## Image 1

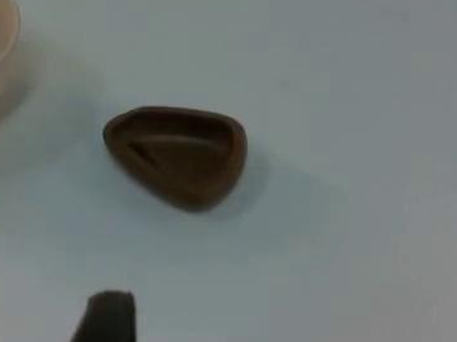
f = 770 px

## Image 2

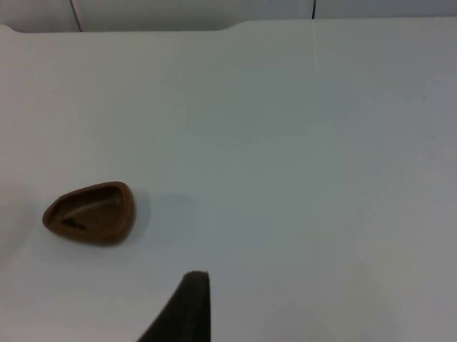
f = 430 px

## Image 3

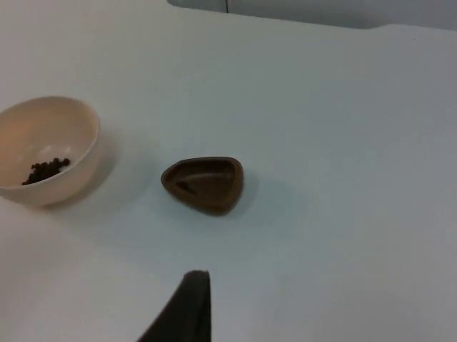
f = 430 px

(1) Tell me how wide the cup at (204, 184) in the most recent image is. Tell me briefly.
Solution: Probably around 91 mm.
